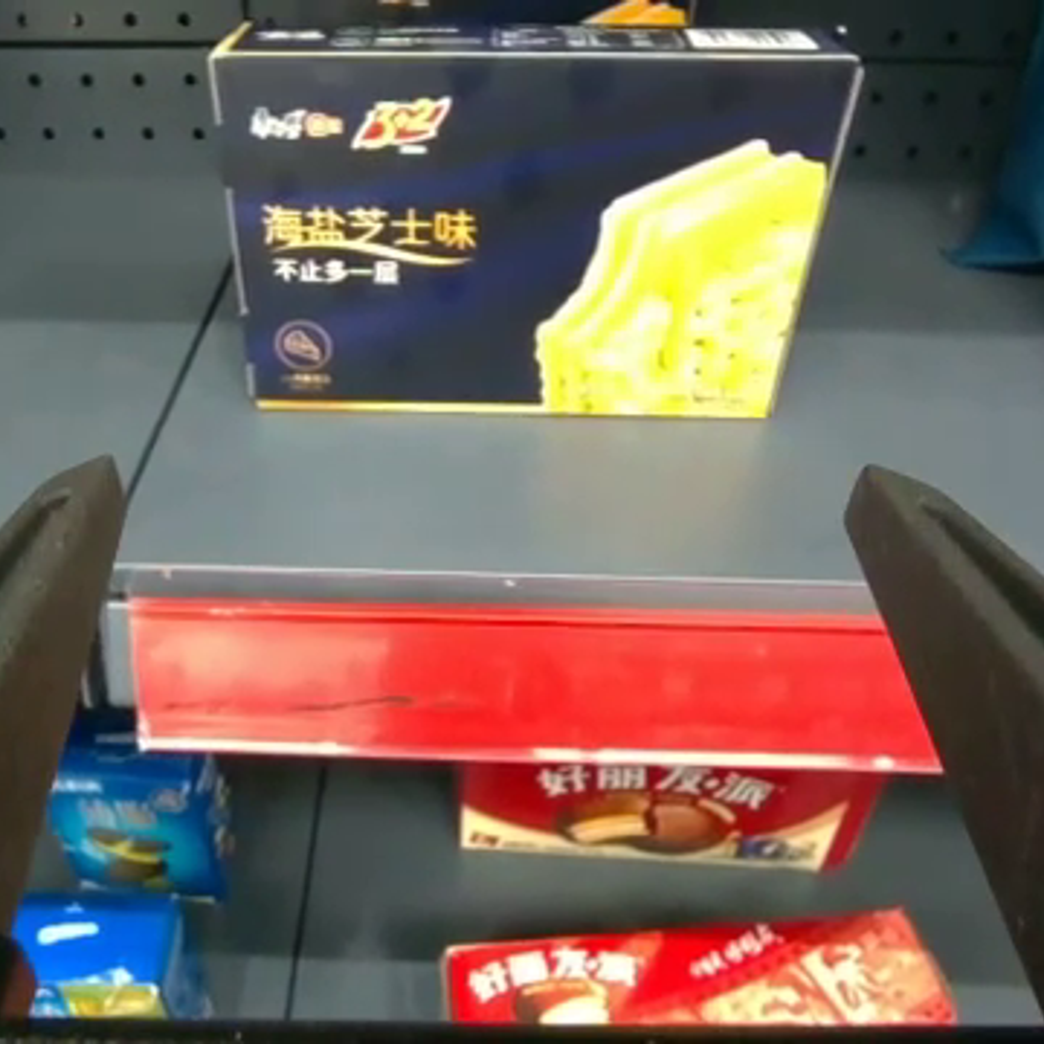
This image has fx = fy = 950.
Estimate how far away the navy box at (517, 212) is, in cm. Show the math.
Real span: about 17.0 cm
Endpoints: (227, 207), (824, 219)
Apparent span = sqrt((824 - 227)^2 + (219 - 207)^2) = 597 px
Depth = focal length * real span / apparent span = 950 * 17.0 / 597 = 27.1 cm
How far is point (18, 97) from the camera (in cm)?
45.4
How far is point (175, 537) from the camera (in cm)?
26.3
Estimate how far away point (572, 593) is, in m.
0.25
